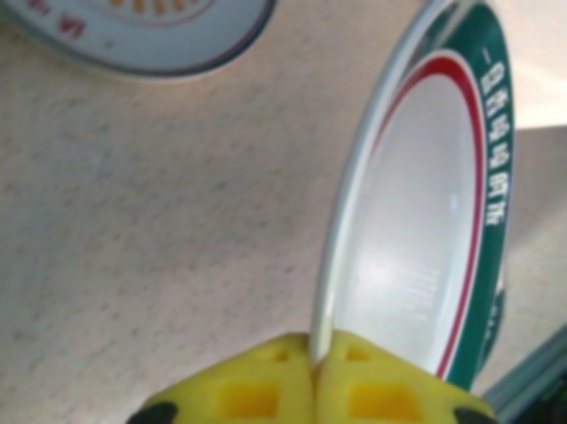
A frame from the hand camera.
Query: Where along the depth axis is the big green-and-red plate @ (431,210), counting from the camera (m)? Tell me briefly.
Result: Somewhere near 0.177 metres.
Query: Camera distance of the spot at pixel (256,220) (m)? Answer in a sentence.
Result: I'd estimate 0.282 metres.
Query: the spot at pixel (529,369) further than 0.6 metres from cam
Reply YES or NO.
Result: NO
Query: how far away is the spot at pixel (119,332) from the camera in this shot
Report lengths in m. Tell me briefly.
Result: 0.239 metres from the camera.
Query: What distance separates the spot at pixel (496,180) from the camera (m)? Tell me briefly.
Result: Somewhere near 0.206 metres.
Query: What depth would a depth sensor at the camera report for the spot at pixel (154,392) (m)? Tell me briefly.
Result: Around 0.249 metres.
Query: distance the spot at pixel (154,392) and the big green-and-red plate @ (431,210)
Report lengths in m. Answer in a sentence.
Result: I'd say 0.181 metres.
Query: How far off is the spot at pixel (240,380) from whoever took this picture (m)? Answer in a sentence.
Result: The depth is 0.071 metres.
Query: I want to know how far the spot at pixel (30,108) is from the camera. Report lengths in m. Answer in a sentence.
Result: It's roughly 0.216 metres from the lens.
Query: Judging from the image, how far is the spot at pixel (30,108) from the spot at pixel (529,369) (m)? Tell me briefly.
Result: Somewhere around 0.508 metres.
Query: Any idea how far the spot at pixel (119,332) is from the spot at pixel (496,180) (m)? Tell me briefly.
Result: About 0.210 metres apart.
